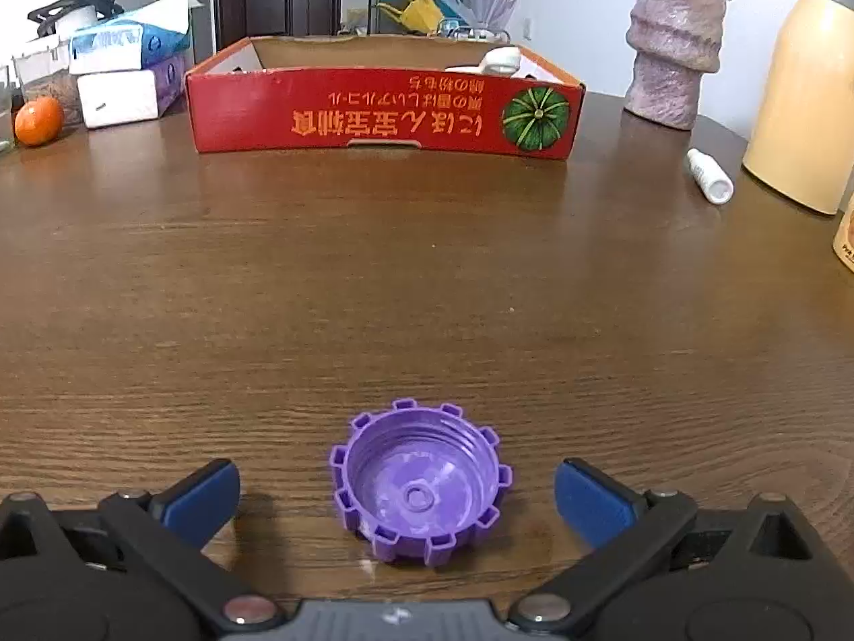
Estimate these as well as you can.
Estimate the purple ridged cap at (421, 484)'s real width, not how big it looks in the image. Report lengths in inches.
~2 inches
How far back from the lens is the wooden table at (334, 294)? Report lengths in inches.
~10 inches
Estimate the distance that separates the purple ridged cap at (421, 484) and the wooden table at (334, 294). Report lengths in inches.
~5 inches
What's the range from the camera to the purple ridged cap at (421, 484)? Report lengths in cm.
~16 centimeters
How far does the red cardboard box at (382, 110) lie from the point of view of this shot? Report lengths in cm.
~38 centimeters
